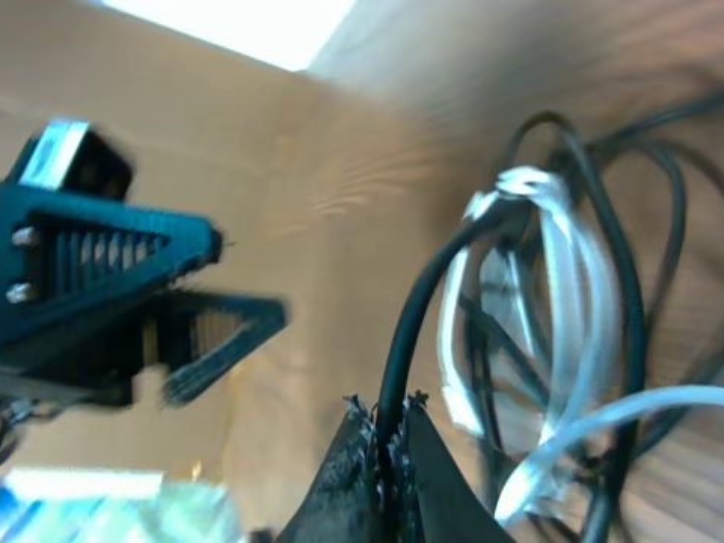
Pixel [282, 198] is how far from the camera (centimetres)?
85.6 cm

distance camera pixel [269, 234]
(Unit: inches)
35.8 in

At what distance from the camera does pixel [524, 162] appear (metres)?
0.280 m

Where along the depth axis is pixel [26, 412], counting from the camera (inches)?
7.5 in

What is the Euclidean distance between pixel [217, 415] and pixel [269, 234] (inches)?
13.8 in

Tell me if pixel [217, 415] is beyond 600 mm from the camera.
yep

